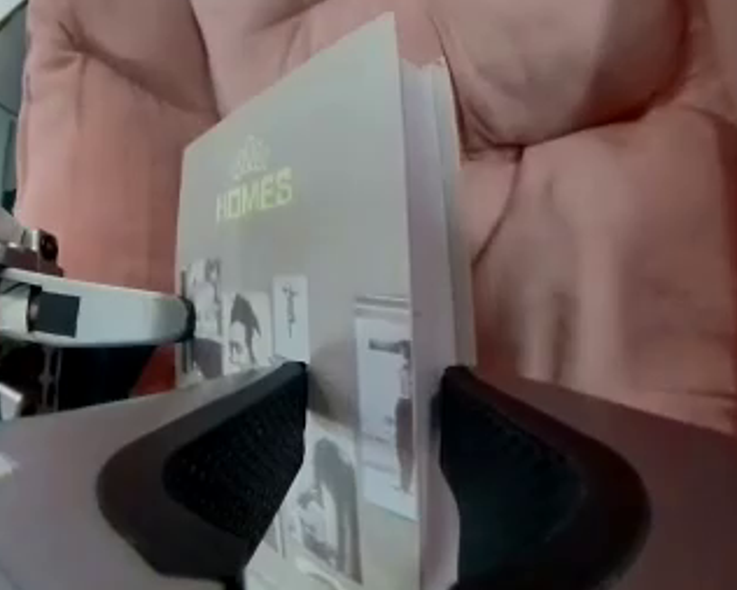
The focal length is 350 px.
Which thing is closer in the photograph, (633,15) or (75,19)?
(633,15)

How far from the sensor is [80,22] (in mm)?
203

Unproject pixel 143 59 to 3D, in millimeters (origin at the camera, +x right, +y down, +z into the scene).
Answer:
(-212, -199, 239)

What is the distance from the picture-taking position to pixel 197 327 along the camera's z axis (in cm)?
16.6

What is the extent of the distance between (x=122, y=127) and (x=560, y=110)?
1.110ft

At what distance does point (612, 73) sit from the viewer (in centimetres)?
11.4

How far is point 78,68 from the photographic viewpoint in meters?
0.22

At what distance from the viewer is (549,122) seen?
0.493ft

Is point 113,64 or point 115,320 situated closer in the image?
point 115,320

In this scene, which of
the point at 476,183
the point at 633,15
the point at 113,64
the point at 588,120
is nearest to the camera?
the point at 633,15

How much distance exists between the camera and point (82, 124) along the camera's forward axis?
9.22 inches

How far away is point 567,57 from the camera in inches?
4.75

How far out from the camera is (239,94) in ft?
0.85

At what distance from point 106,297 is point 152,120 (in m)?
0.21

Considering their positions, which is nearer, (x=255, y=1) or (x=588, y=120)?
(x=588, y=120)

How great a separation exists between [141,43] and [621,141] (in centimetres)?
37.7

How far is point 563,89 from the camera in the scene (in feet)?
0.44

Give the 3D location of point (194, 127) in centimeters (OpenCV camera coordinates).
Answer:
(-16.6, -14.8, 28.2)

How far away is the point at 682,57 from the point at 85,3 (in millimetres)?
447

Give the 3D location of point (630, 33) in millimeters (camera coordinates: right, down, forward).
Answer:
(113, -102, 98)

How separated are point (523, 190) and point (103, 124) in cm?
33.6

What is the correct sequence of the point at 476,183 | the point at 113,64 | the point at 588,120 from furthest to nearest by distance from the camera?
the point at 113,64, the point at 476,183, the point at 588,120
